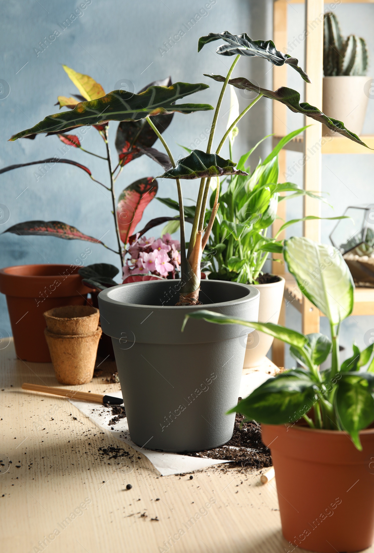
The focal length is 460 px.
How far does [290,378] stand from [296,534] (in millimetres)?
164

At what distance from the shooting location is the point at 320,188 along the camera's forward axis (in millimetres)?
1235

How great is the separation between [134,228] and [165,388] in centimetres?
71

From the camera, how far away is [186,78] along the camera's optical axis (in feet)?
4.60

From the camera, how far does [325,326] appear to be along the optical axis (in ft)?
5.37

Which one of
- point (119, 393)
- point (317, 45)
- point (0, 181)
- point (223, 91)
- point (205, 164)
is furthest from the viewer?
point (0, 181)

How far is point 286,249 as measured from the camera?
0.44 metres

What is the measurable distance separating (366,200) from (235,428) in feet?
3.68

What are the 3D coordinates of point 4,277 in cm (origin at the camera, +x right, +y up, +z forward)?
(-40, 0, 101)

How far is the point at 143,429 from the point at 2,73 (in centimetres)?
114

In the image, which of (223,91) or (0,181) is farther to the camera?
(0,181)

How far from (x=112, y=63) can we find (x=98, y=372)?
0.91 m

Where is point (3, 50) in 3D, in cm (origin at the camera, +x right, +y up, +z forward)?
(-52, 64, 131)

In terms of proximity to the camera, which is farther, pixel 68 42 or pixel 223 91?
pixel 68 42

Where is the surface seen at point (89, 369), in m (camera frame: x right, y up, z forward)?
(-0.19, -0.19, 0.93)

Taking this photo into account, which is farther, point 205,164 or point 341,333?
point 341,333

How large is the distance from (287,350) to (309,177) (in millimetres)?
679

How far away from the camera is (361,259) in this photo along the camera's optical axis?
129cm

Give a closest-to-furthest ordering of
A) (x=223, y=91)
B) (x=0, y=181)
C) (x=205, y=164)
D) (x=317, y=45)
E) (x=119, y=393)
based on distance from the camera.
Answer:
(x=205, y=164) → (x=223, y=91) → (x=119, y=393) → (x=317, y=45) → (x=0, y=181)

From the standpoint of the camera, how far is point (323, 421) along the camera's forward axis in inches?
17.0

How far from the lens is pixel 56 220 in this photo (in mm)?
1406

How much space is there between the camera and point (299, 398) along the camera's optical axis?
39 cm

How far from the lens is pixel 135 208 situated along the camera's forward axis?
108 cm
